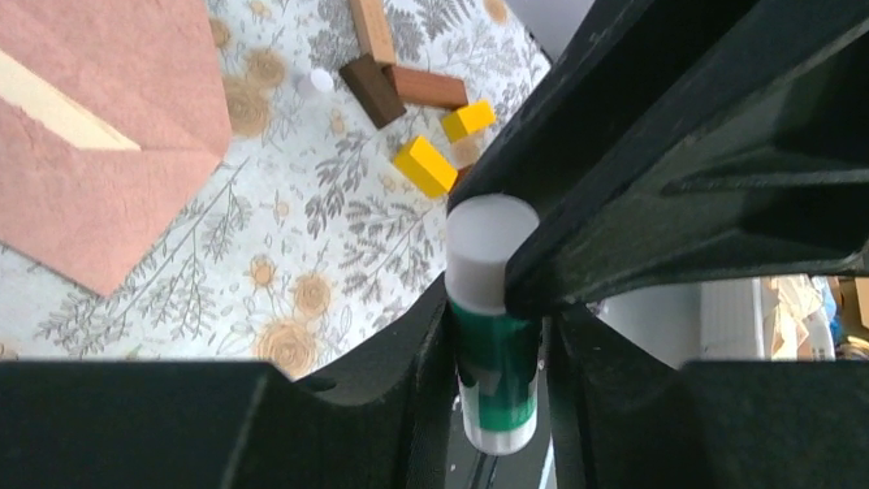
Along the approach vector, what's the offset from the TCP to the salmon-pink envelope located at <93, 117>?
Answer: Measured along the approach axis, the fingertips are short of the salmon-pink envelope located at <93, 117> by 16.2 centimetres.
What distance lies between the glue stick located at <491, 221> and the tips of the gripper?
Answer: The glue stick located at <491, 221> sits 5.0 centimetres from the gripper's fingertips.
Please say whether the salmon-pink envelope located at <93, 117> lies to the right of the robot's hand.
Answer: Nope
